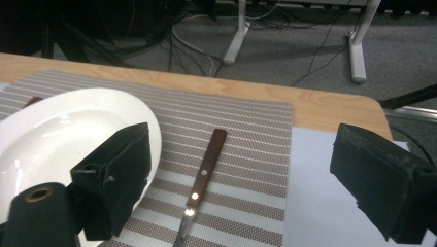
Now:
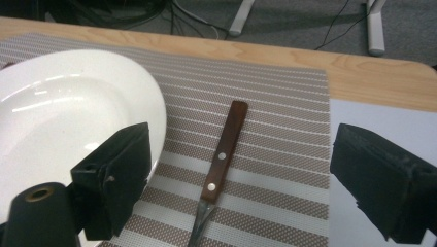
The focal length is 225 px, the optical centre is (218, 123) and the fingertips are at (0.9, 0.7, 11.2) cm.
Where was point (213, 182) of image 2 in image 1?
[196, 192]
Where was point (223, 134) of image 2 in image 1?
[205, 155]
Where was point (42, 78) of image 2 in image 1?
[65, 110]
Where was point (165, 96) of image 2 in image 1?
[161, 124]
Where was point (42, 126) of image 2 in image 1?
[63, 148]
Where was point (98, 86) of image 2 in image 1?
[108, 117]
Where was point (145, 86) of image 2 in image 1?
[145, 117]
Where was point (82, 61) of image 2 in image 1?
[96, 96]
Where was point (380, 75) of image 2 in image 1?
[336, 107]
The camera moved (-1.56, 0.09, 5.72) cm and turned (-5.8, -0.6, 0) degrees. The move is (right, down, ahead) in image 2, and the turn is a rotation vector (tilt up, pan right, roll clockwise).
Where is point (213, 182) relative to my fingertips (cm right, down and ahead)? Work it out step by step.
In image 1: (196, 192)
Lens distortion: small
Without the rotation = (196, 192) rotated by (5.8, 0.6, 0) degrees = (199, 168)
Parallax in x = 199 - 213 = -14 px
Pixels from centre = 199 - 218 = -19 px
Depth = (focal length × move right - pixels from centre × move ahead) / parallax = (225 × (-1.56) - (-19) × 5.72) / (-14) = (-351 - (-108.68)) / (-14) = -242.32 / (-14) = 17.3 cm
Right of the camera = (x - centre x) × depth / focal length = (213 - 218) × 17.3 / 225 = -0.4 cm
Down from the camera = (y - centre y) × depth / focal length = (182 - 123) × 17.3 / 225 = 4.5 cm
Offset = (right, down, depth) - fingertips = (-0.4, 4.5, 17.3) - (0.9, 0.7, 11.2) = (-1.3, 3.8, 6.1) cm
Between the fingers? no
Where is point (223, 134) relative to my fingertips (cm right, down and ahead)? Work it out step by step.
In image 1: (205, 155)
Lens distortion: small, but the shift is too small to rely on once the turn is undone
Estimated depth ≈ 19.7 cm
Right of the camera = (x - centre x) × depth / focal length = (223 - 218) × 19.7 / 225 = 0.4 cm
Down from the camera = (y - centre y) × depth / focal length = (134 - 123) × 19.7 / 225 = 1.0 cm
Offset = (right, down, depth) - fingertips = (0.4, 1.0, 19.7) - (0.9, 0.7, 11.2) = (-0.5, 0.3, 8.5) cm
Between the fingers? no
